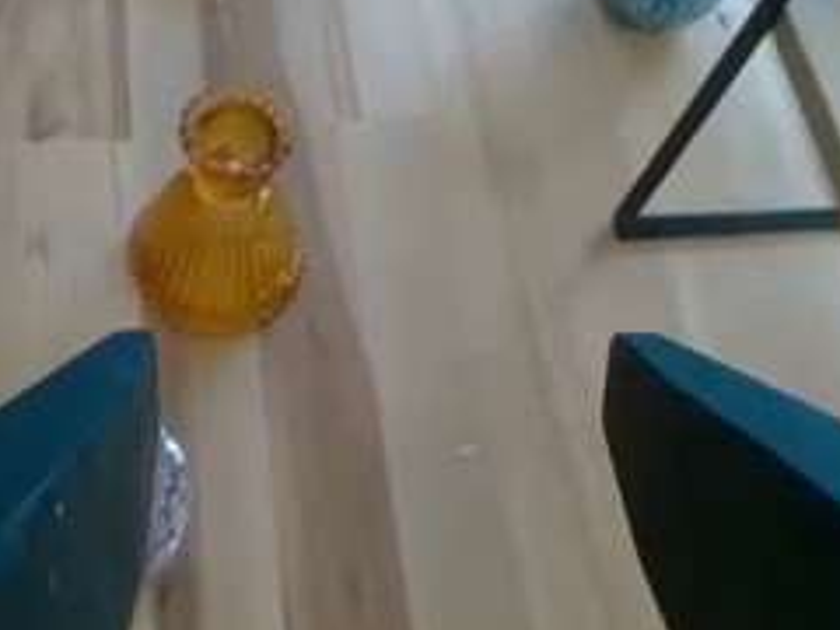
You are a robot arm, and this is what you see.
- 3 cm of clearance, enough for the amber flask-shaped candle stick holder? Answer yes or no.
- no
- Let me know the depth of the amber flask-shaped candle stick holder. Answer in a sentence.
- It's roughly 41.9 cm from the lens.
